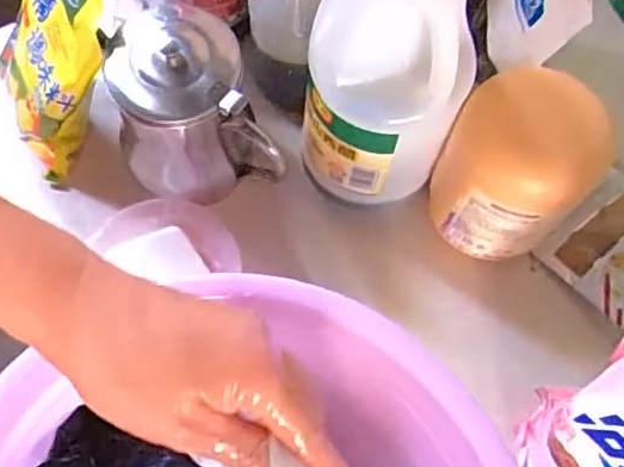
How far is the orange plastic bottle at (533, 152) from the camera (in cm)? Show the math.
Endpoints: (440, 236), (589, 88)
Actual size ~ 15.7 cm
Size in the image = sqrt((589 - 440)**2 + (236 - 88)**2) = 210 px
Focal length ~ 680 px
Depth = focal length * actual size / size in the image = 680 * 15.7 / 210 = 50.8 cm
